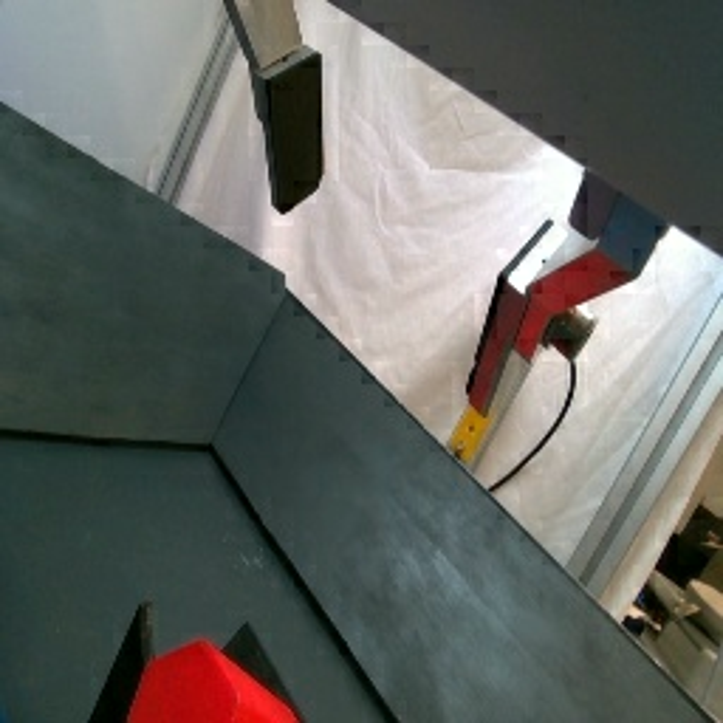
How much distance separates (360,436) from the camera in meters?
0.528

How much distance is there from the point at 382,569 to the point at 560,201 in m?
0.432

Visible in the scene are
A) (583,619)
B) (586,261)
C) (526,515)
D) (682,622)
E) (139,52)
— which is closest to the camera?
(586,261)

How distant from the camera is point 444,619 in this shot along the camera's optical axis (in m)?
0.416

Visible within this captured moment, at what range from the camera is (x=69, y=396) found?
1.264ft

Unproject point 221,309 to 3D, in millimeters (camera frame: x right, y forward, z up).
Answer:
(-163, 550, 52)

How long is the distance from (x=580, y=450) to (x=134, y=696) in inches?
20.01

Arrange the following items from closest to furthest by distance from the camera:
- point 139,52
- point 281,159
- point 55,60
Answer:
point 281,159, point 55,60, point 139,52

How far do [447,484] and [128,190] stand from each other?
41.5 cm

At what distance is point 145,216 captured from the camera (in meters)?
0.469

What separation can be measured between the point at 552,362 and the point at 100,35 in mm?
912

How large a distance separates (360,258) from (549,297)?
24.72 inches

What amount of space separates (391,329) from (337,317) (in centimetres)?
9.4

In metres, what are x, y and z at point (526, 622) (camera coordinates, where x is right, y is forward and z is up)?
(0.165, 0.417, -0.184)

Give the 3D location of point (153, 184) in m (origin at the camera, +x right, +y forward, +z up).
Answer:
(-0.442, 0.976, 0.299)

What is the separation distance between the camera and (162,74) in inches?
36.83

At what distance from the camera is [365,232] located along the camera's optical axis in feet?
2.362

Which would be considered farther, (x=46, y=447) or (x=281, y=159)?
(x=46, y=447)

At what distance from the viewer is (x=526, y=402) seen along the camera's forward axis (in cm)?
58.3

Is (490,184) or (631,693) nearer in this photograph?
(631,693)

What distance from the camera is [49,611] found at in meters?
0.270

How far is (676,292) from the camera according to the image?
0.511 metres

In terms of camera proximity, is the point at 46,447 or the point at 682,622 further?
the point at 682,622
